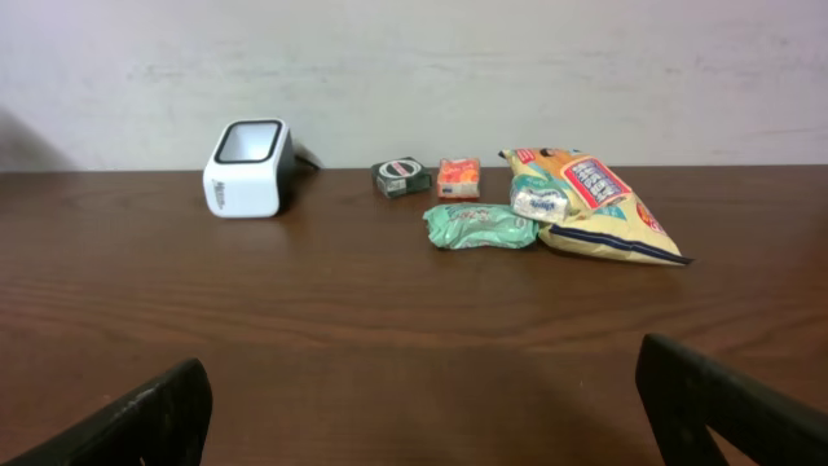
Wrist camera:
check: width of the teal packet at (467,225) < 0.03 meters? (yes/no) no
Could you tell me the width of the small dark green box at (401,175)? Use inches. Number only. 2.6
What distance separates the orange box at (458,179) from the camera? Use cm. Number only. 49.7
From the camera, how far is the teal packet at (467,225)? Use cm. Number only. 41.2
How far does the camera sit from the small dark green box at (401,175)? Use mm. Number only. 524
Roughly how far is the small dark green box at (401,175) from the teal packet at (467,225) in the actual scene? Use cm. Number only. 14.5
